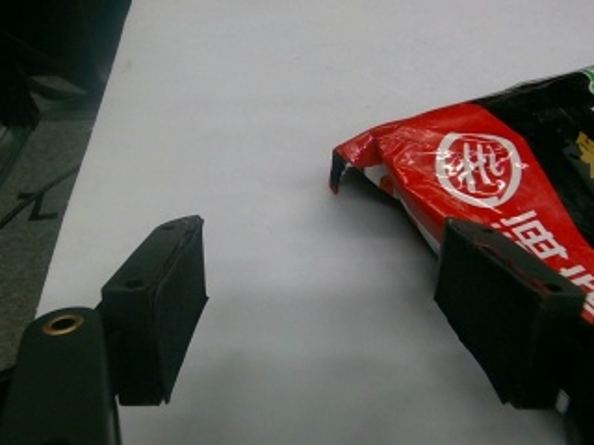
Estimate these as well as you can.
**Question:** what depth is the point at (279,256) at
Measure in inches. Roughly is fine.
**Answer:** Depth: 6 inches.

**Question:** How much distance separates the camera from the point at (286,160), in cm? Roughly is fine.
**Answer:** Its depth is about 18 centimetres.

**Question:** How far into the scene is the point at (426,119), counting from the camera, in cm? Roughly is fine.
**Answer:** About 14 centimetres from the camera.

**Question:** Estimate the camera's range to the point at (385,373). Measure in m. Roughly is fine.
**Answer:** Maybe 0.12 metres.

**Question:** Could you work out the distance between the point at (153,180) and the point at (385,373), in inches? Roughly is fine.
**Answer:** Just about 5 inches.

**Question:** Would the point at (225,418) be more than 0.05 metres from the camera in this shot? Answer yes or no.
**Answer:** Yes.

